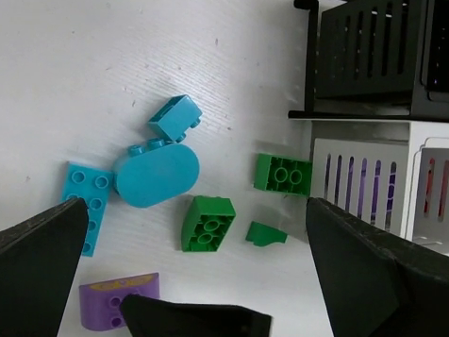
**Is the purple lego @ <102, 297> at a distance of more than 20 in from the gripper's fingertips, in a straight line?**
no

**Is the black bin @ <414, 37> positioned on the right or on the left of the purple lego @ <102, 297>, as seen in the image?**
right

**To get the green brick @ <263, 235> over to the black bin @ <414, 37>, would it have to go right or left in the image?**
right

**Moving the black bin @ <414, 37> so it sits at the green brick @ <263, 235>: farther from the camera, or closer to the camera?**
farther

**Someone wants to drag the green lego @ <210, 214> to the purple lego @ <102, 297>. Do they drag it right or left in the picture?**
left

**Which vertical direction in the frame gets the purple lego @ <102, 297> over to the green brick @ <263, 235>?**
up

**To get the black bin @ <414, 37> to the green brick @ <263, 235>, which way does it have to go in the frame: down or up?**
down

